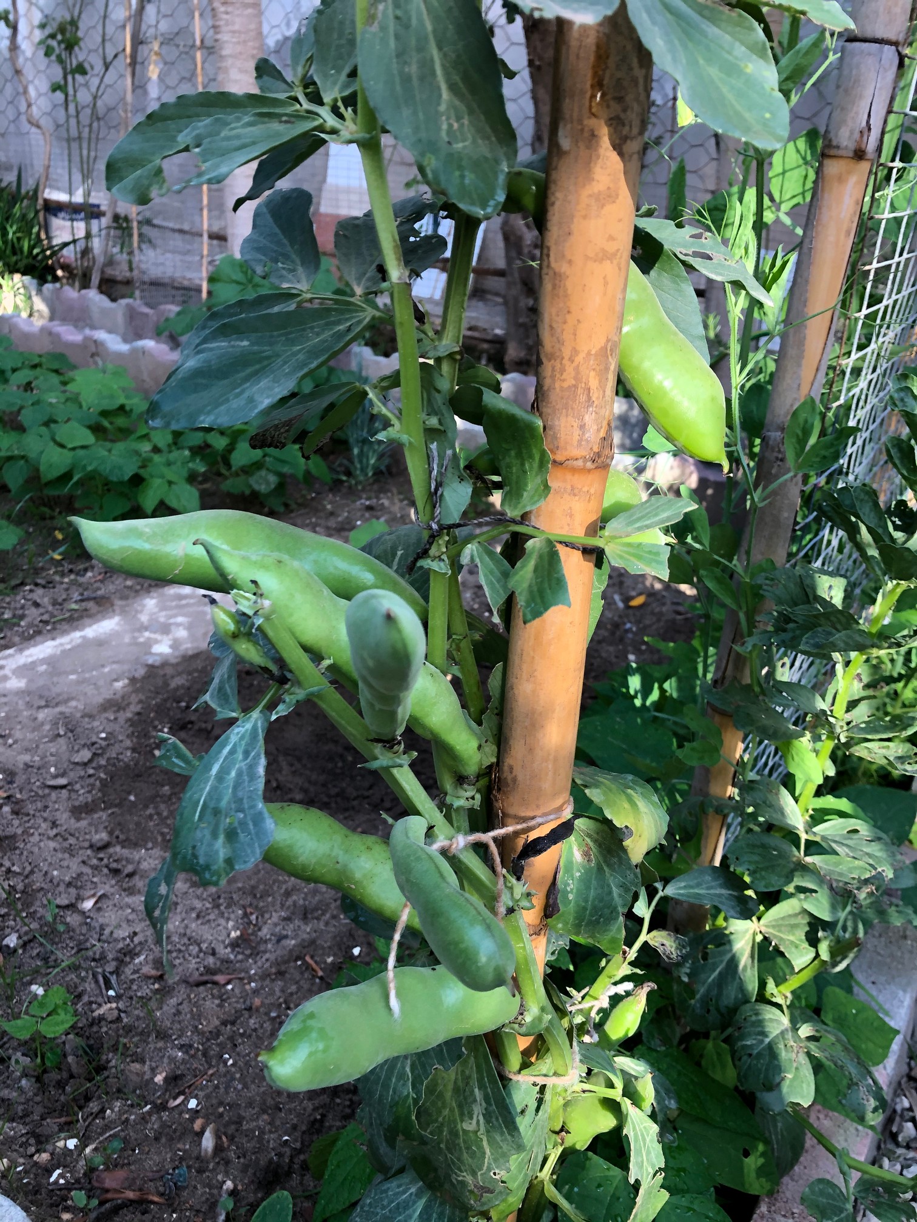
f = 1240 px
Q1. The broad bean leaf at x=252, y=358 — how wide is it in reality? Give it in centimetres.
A1. roughly 4.1 cm

Q2. What is the length of the broad bean leaf at x=252, y=358 at its widest or tallest, whichever is longer? Give it in centimetres.
A2. roughly 9.0 cm

Q3. Any idea how far the green bean pod at x=238, y=534 is from the plant stem at x=375, y=753? Give it in centimetres.
A3. roughly 10.0 cm

